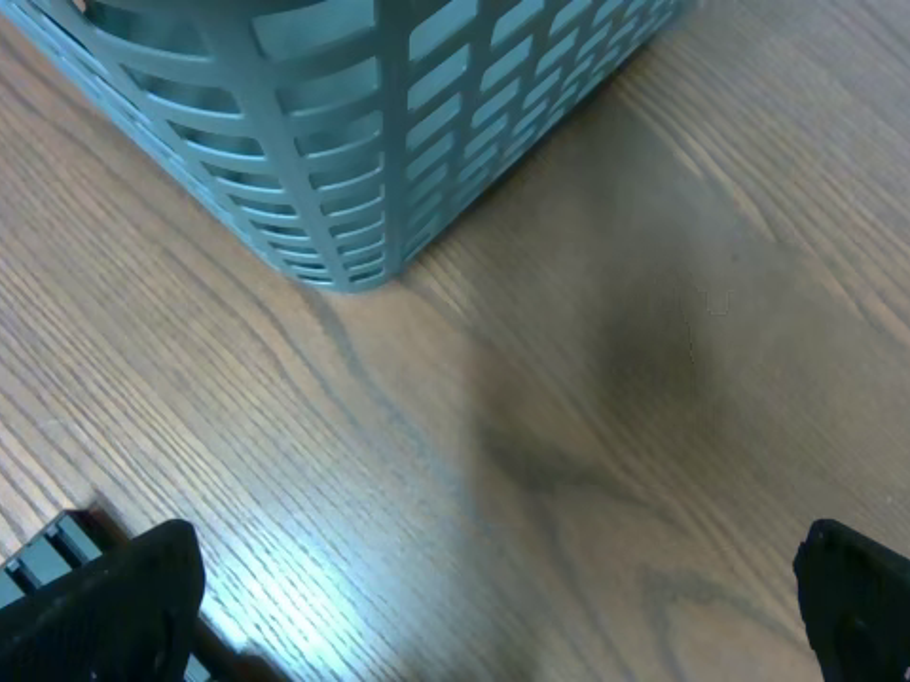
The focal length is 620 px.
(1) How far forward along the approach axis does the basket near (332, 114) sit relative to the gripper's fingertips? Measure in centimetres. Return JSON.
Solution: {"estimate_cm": 9.6}
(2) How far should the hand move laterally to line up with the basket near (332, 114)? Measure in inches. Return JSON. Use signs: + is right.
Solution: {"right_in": -1.6}
